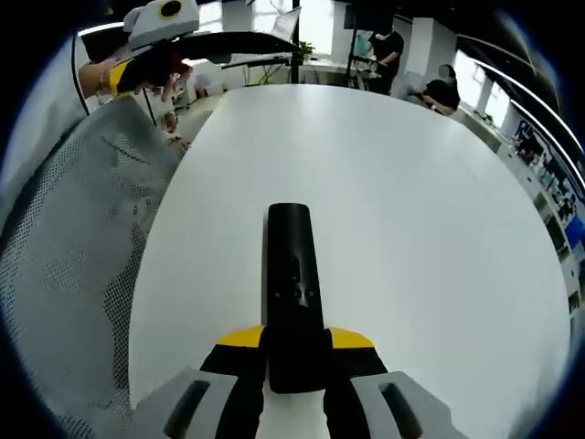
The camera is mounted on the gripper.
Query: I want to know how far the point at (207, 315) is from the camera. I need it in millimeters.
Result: Maybe 128 millimeters.
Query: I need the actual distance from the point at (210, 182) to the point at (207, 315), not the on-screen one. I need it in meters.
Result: approx 0.154 meters
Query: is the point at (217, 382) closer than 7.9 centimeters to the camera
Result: Yes
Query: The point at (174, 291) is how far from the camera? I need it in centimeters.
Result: 13.6 centimeters, roughly.
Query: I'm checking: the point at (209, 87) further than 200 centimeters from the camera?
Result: Yes
